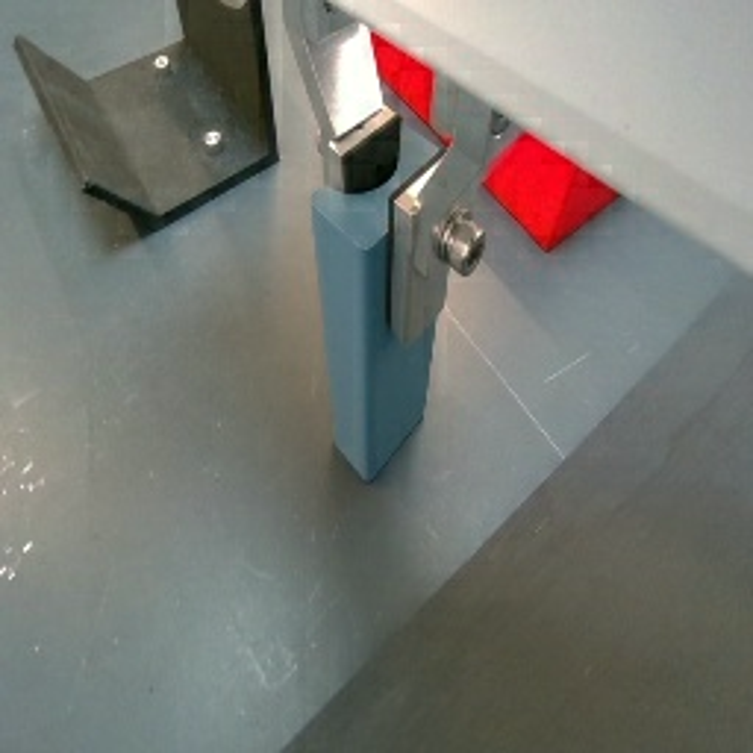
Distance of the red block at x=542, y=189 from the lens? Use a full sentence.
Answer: The range from the camera to the red block at x=542, y=189 is 245 millimetres.
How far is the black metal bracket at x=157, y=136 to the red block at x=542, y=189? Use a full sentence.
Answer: Going straight from the black metal bracket at x=157, y=136 to the red block at x=542, y=189 covers 229 millimetres.
